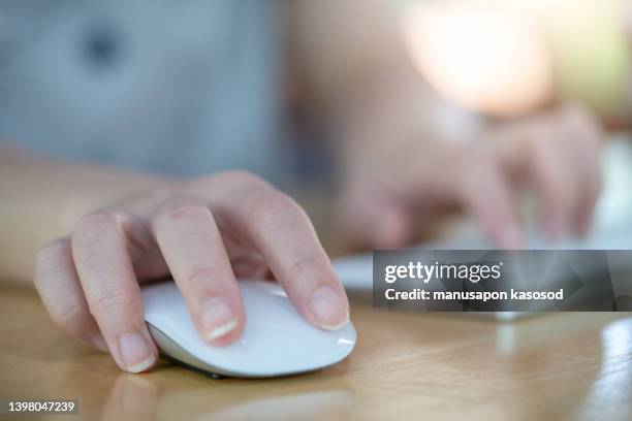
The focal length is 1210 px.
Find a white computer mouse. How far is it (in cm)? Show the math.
Position in the image: (258, 338)
Edges: (145, 318), (351, 349)
Apparent span = sqrt((351 - 145)^2 + (349 - 318)^2) = 208 px
True span: about 6.8 cm
Distance from the camera = focal length * true span / apparent span = 1210 * 6.8 / 208 = 39.6 cm
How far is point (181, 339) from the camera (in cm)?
39.2
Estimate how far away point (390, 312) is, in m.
0.498
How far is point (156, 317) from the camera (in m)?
0.403
